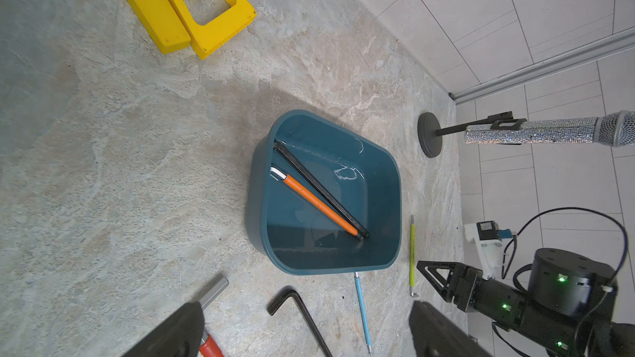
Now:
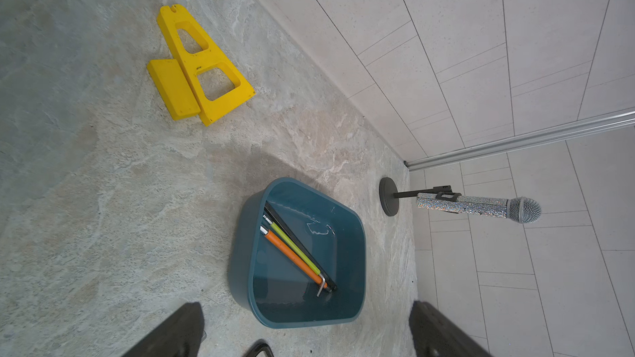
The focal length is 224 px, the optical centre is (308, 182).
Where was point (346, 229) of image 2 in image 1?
[378, 172]
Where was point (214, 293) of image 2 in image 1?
[233, 242]
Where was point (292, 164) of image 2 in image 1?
[309, 101]
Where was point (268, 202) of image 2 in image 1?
[281, 143]
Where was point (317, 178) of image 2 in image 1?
[341, 117]
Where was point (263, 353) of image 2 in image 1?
[291, 299]
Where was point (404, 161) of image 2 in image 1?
[450, 93]
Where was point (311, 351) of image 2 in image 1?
[343, 297]
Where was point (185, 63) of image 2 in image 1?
out of view
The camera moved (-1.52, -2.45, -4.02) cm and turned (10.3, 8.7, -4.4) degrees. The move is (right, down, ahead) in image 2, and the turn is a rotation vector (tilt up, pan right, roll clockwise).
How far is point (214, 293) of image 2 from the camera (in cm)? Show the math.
In image 1: (233, 242)
Lens distortion: small, but non-square pixels can throw off triangulation
Depth by eye ≈ 25.8 cm
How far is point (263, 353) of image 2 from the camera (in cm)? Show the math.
In image 1: (291, 299)
Lens distortion: small, but non-square pixels can throw off triangulation
Depth by eye ≈ 29.2 cm
